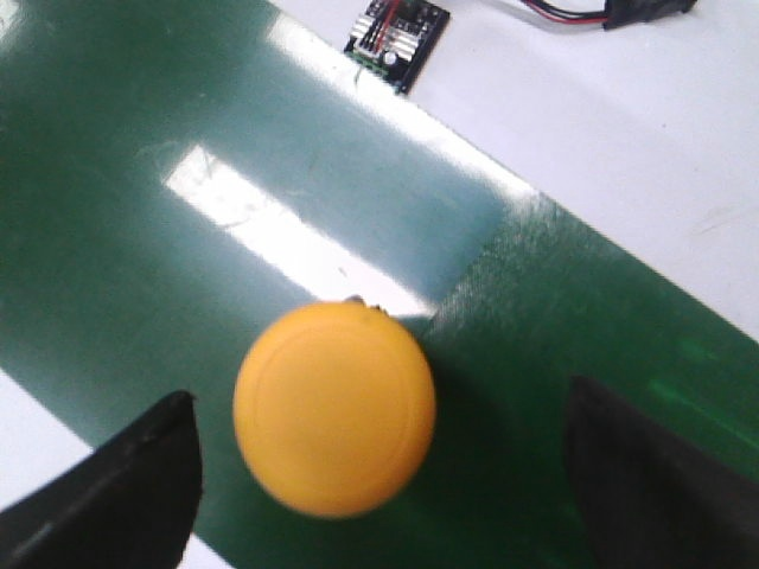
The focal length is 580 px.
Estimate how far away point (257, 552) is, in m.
0.18
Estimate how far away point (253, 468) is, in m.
0.11
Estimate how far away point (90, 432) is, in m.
0.18
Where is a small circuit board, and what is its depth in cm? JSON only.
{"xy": [394, 36], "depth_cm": 25.7}
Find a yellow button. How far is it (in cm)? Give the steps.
Pixel: (336, 391)
Opposite edges: (334, 304), (334, 517)
Apparent size = 517 - 304 = 213 px
Real size ≈ 3.9 cm
Depth = focal length · real size / apparent size = 580 · 3.9 / 213 = 10.6 cm
